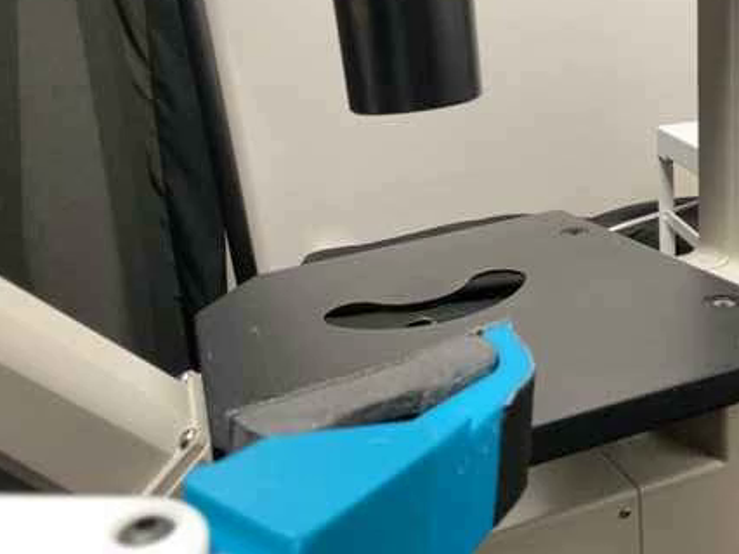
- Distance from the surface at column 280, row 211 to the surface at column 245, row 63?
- approximately 149 mm
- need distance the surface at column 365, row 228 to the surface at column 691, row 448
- approximately 565 mm
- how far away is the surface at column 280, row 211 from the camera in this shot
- approximately 801 mm
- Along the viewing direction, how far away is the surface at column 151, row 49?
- approximately 729 mm
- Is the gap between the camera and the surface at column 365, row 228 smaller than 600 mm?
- no
